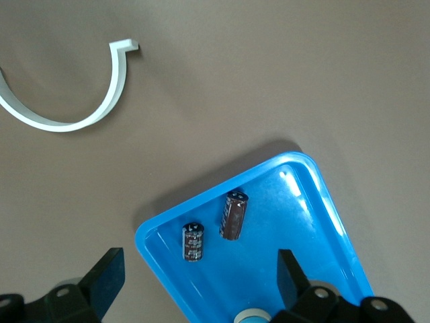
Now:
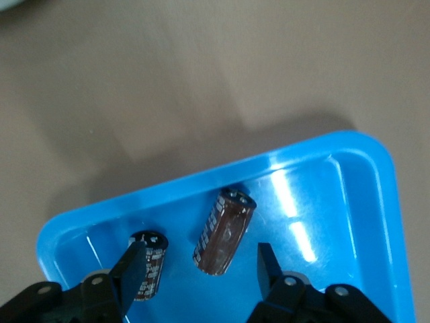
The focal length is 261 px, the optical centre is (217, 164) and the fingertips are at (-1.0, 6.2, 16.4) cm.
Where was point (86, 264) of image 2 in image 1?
[160, 247]
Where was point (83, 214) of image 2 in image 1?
[155, 220]
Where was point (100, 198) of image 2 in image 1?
[162, 210]
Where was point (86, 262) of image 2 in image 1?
[160, 246]
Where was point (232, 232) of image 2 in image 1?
[238, 215]
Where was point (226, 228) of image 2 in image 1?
[234, 213]
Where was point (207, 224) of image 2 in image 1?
[223, 213]
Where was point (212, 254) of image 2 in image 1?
[229, 228]
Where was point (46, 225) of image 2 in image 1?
[138, 229]
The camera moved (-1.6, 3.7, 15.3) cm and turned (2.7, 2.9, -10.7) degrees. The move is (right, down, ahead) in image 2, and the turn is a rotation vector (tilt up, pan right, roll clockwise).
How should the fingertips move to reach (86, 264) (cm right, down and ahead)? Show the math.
Match in image 1: (160, 247)
Lens distortion: small
With the camera's turn undone = (160, 247) rotated by (-2.7, -2.9, 10.7) degrees = (129, 248)
Shift in x = 129 − 86 = 43 px
Pixels from centre = 129 − 217 = -88 px
Depth = (focal length × move right − pixels from centre × move ahead) ÷ shift = (261 × (-1.6) − (-88) × 15.3) ÷ 43 = (-417.6 − (-1346.4)) ÷ 43 = 928.8 ÷ 43 = 21.6 cm
Right of the camera = (x − centre x) × depth ÷ focal length = (86 − 217) × 21.6 ÷ 261 = -10.8 cm
Down from the camera = (y − centre y) × depth ÷ focal length = (264 − 164) × 21.6 ÷ 261 = 8.3 cm
Offset = (right, down, depth) − fingertips = (-10.8, 8.3, 21.6) − (-1.0, 6.2, 16.4) = (-9.8, 2.1, 5.2) cm
If I closed now, would that point be between the fingertips? no
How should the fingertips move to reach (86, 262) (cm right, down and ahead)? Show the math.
Match in image 1: (160, 246)
Lens distortion: small
With the camera's turn undone = (160, 246) rotated by (-2.7, -2.9, 10.7) degrees = (129, 247)
Shift in x = 129 − 86 = 43 px
Pixels from centre = 129 − 217 = -88 px
Depth = (focal length × move right − pixels from centre × move ahead) ÷ shift = (261 × (-1.6) − (-88) × 15.3) ÷ 43 = (-417.6 − (-1346.4)) ÷ 43 = 928.8 ÷ 43 = 21.6 cm
Right of the camera = (x − centre x) × depth ÷ focal length = (86 − 217) × 21.6 ÷ 261 = -10.8 cm
Down from the camera = (y − centre y) × depth ÷ focal length = (262 − 164) × 21.6 ÷ 261 = 8.1 cm
Offset = (right, down, depth) − fingertips = (-10.8, 8.1, 21.6) − (-1.0, 6.2, 16.4) = (-9.8, 1.9, 5.2) cm
If I closed now, would that point be between the fingertips? no
